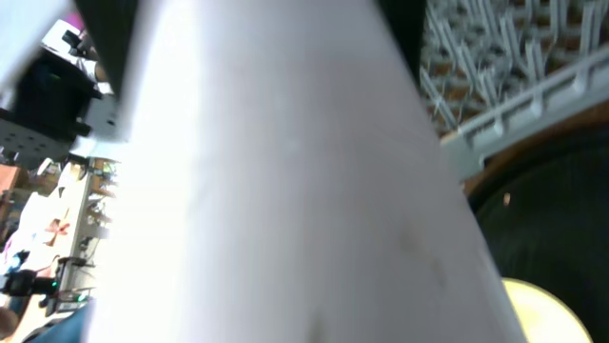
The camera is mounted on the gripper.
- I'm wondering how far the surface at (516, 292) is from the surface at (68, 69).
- 0.51 metres
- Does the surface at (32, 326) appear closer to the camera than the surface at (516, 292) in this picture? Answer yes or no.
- no
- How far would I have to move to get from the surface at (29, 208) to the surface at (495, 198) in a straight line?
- 1.85 metres
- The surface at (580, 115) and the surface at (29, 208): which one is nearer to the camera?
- the surface at (580, 115)
